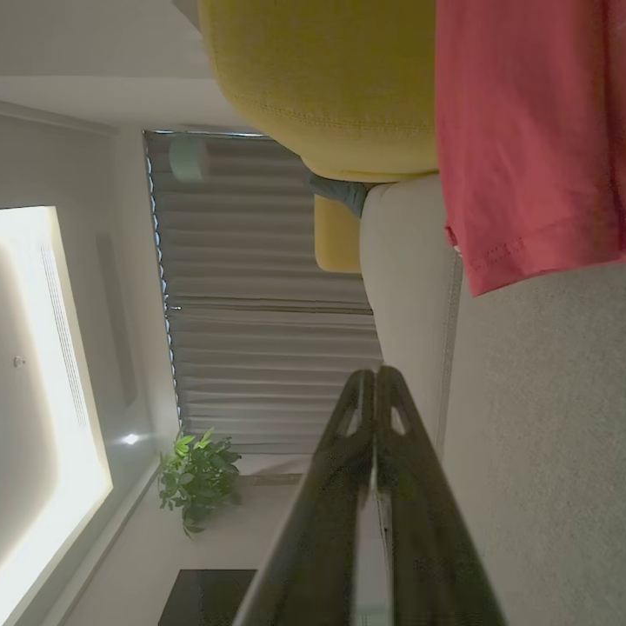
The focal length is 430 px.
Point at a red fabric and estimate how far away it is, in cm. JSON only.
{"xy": [569, 170], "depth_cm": 14.4}
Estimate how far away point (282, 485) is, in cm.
382.7
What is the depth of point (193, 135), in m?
3.009
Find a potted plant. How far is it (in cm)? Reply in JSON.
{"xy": [199, 472], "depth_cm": 351.3}
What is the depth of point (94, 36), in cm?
153.5
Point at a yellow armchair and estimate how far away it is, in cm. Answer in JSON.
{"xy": [322, 62], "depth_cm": 46.6}
